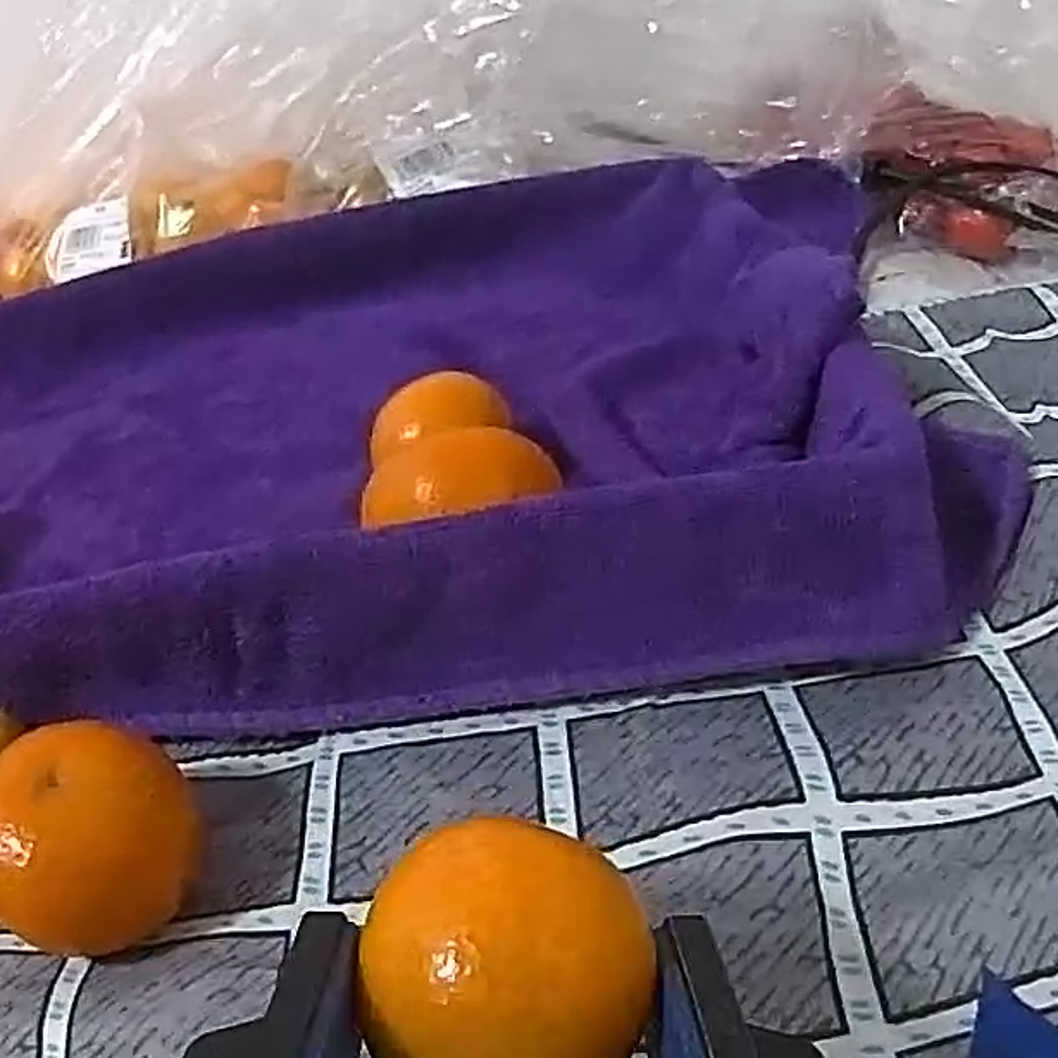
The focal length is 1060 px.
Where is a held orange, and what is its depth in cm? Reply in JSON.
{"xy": [507, 972], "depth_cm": 10.1}
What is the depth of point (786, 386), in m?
0.222
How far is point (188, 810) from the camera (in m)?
0.169
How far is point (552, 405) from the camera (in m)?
0.261
